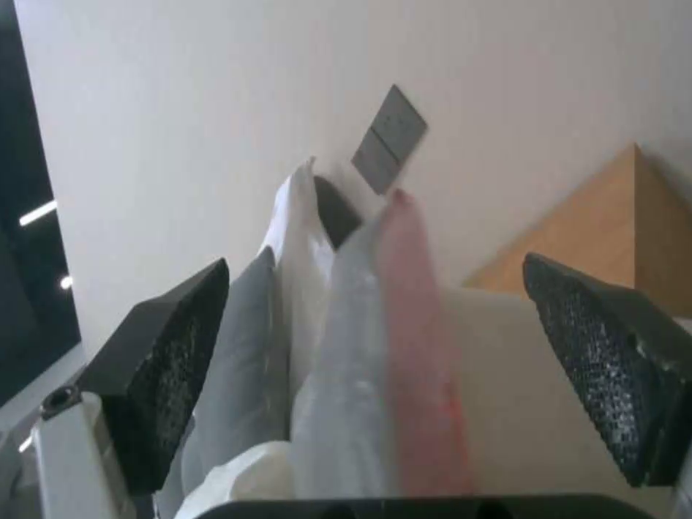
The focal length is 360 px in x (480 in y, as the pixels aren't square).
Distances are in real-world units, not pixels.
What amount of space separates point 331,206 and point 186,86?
441mm

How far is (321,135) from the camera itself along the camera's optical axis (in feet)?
2.526

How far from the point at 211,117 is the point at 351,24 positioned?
44.0cm

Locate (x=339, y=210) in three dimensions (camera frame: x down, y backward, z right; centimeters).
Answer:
(-8.5, -82.9, -1.6)

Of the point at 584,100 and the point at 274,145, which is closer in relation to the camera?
the point at 584,100

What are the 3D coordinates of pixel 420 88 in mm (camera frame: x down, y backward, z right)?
(-231, -639, 134)

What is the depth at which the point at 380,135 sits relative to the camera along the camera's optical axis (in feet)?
2.329

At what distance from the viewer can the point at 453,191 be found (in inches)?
27.11

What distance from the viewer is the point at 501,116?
0.592 metres

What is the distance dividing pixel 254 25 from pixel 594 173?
66.7cm

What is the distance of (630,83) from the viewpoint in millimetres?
491

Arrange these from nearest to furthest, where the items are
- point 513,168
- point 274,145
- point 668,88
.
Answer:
point 668,88, point 513,168, point 274,145

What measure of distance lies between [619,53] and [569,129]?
0.312 feet

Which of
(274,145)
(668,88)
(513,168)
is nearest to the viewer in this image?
(668,88)

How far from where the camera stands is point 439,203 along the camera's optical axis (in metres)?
0.715

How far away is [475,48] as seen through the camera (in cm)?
57.1

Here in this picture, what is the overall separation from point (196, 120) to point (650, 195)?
3.098ft

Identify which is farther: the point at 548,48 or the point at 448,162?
the point at 448,162

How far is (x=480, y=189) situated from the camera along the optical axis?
2.173ft

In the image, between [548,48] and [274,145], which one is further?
[274,145]

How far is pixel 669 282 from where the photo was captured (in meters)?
0.384

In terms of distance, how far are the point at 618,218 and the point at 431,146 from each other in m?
0.319

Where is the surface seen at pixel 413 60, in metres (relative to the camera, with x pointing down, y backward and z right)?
(-0.263, -0.623, 0.119)
